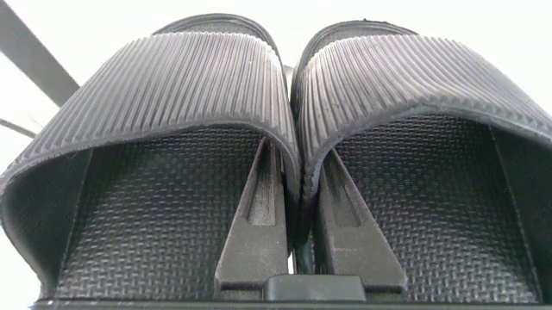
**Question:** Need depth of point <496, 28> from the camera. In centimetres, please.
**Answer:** I'd say 39.1 cm.

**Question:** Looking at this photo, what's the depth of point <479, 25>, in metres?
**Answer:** 0.393 m from the camera.

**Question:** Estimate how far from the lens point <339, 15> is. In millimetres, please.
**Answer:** Close to 402 mm.

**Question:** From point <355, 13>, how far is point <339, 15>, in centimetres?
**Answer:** I get 2.4 cm.

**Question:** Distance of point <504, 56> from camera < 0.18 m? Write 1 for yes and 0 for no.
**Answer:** 0

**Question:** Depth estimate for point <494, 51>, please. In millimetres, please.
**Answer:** Close to 415 mm.

